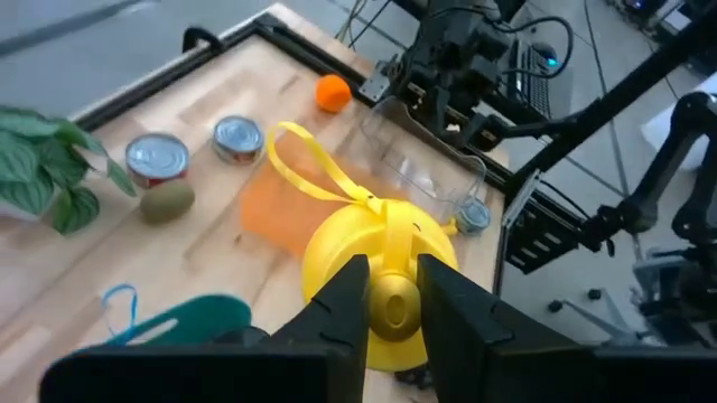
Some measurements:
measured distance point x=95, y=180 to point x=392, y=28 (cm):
291.1
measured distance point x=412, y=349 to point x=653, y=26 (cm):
651.3
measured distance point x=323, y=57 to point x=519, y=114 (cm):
58.4
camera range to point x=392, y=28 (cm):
297.5
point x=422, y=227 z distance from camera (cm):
11.7
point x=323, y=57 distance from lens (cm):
89.6
